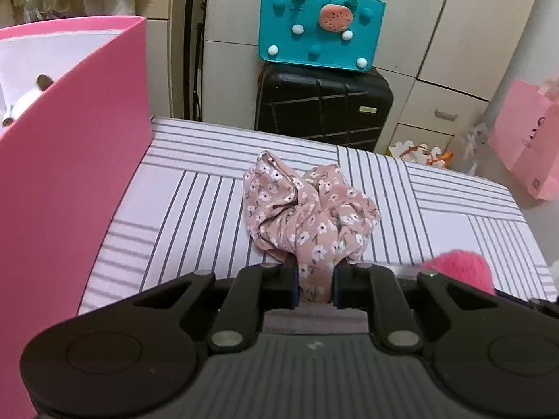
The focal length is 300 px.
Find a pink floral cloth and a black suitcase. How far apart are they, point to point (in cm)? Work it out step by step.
Pink floral cloth: at (310, 214), depth ≈ 13.1 cm
Black suitcase: at (324, 110), depth ≈ 73.8 cm
Difference across the image ≈ 19.5 cm
Depth difference = 73.8 - 13.1 = 60.7 cm
Total distance = √(difference across the image² + depth difference²) = √(19.5² + 60.7²) = 63.8 cm
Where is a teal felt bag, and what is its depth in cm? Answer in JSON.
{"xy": [322, 29], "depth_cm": 64.6}
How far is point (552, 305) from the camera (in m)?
0.129
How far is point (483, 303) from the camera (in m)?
0.071
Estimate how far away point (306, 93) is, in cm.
70.6
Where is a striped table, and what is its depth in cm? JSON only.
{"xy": [197, 198], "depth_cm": 20.1}
